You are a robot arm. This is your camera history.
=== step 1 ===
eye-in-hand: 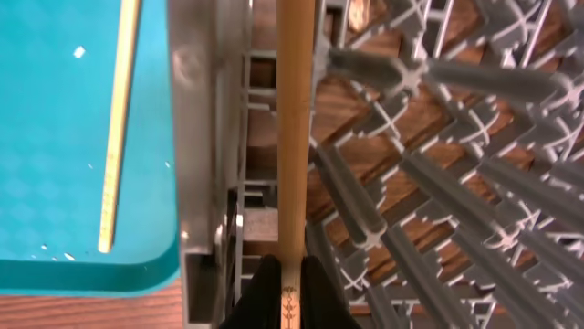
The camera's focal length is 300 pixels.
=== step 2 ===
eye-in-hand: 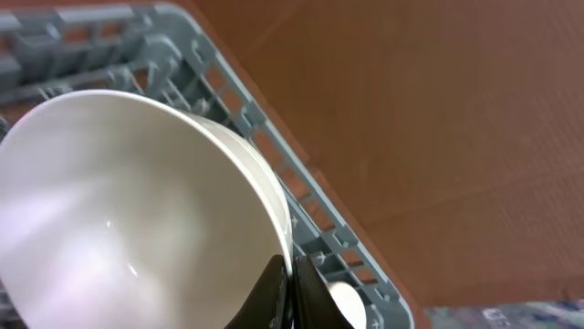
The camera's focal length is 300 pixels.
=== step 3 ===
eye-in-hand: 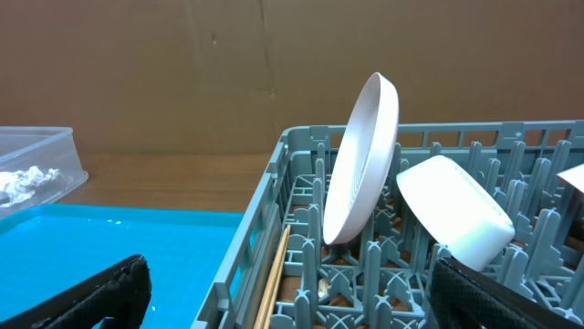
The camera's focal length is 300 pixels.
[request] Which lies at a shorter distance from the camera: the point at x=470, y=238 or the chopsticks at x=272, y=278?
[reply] the point at x=470, y=238
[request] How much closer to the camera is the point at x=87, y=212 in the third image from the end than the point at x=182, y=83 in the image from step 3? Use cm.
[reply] 42 cm
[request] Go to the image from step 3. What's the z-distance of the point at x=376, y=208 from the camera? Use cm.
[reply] ~39 cm
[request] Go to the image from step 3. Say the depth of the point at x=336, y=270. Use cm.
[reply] ~29 cm
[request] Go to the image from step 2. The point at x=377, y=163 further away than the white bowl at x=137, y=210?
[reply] yes
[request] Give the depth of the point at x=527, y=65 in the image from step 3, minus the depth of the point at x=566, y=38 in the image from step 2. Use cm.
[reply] 19 cm
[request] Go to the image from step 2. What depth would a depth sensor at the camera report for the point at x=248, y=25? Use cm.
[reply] ~48 cm
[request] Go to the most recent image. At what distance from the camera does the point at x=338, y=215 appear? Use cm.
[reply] ~33 cm
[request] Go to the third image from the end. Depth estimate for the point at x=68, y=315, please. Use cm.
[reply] ~22 cm
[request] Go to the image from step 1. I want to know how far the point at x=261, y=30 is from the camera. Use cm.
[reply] ~15 cm
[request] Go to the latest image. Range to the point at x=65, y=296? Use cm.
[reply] ~7 cm
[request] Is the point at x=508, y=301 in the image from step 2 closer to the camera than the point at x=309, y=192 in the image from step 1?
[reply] no
